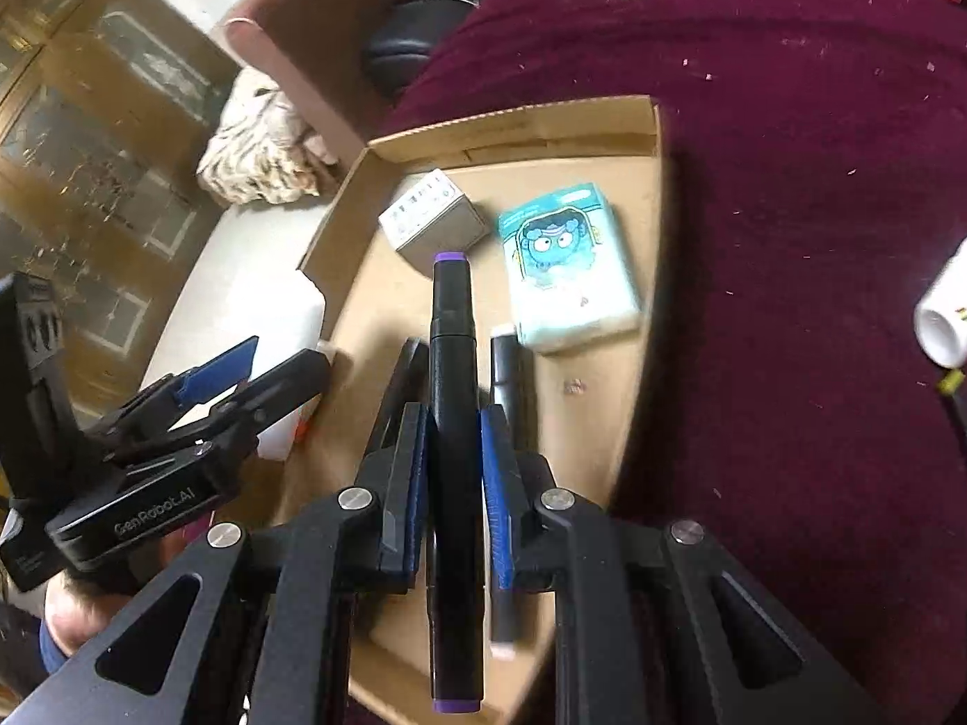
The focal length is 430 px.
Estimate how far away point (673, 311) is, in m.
0.169
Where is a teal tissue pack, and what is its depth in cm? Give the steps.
Position in the image: (569, 271)
Edge pixels: (508, 284), (625, 252)
Size in pixels = sqrt((625 - 508)**2 + (284 - 252)**2) = 121 px
Physical size ~ 5.5 cm
Distance = focal length * physical size / size in pixels = 430 * 5.5 / 121 = 19.5 cm
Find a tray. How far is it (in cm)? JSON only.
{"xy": [524, 132], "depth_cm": 23.0}
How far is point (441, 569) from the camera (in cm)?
9.1
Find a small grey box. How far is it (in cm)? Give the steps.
Position in the image: (434, 226)
Edge pixels: (397, 254), (463, 193)
Size in pixels = sqrt((463 - 397)**2 + (254 - 193)**2) = 90 px
Physical size ~ 4.6 cm
Distance = focal length * physical size / size in pixels = 430 * 4.6 / 90 = 22.0 cm
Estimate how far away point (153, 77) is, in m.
2.090
